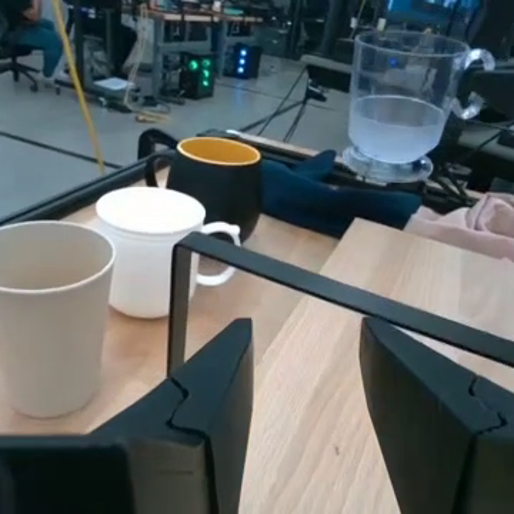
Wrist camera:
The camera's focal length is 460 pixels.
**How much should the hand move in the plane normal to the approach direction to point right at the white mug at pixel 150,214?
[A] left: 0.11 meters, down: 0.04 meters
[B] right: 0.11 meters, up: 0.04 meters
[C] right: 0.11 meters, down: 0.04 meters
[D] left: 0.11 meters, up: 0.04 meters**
A

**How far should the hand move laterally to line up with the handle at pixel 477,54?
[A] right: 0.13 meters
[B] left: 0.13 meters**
A

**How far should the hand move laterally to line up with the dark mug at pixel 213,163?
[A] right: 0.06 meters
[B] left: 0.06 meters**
B

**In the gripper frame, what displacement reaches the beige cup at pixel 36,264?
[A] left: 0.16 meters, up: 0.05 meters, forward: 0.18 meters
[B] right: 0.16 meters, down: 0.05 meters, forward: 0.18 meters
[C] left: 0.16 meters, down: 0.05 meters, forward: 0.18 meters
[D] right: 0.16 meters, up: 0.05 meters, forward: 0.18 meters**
C

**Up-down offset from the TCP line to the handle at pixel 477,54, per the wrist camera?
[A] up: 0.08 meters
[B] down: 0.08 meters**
A

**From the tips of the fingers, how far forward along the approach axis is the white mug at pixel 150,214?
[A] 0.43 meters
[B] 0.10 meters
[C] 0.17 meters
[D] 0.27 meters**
D

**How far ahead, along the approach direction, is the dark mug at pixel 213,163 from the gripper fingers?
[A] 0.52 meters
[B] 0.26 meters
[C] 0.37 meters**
C

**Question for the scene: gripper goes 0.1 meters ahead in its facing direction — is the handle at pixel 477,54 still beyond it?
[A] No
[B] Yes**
B

